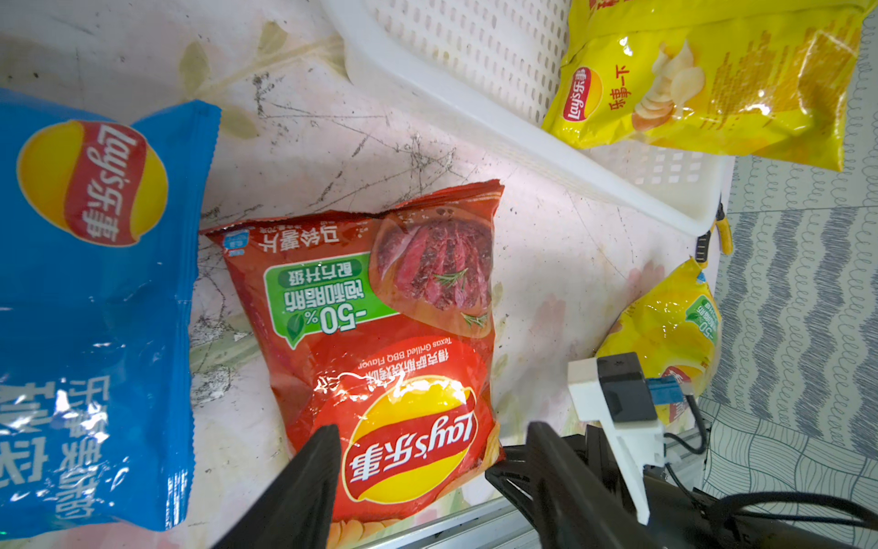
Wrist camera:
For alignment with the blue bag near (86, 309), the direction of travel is left.
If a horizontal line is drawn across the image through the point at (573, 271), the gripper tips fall below it.
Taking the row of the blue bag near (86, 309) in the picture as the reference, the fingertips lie below it.
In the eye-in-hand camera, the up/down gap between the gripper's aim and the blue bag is 3 cm up.
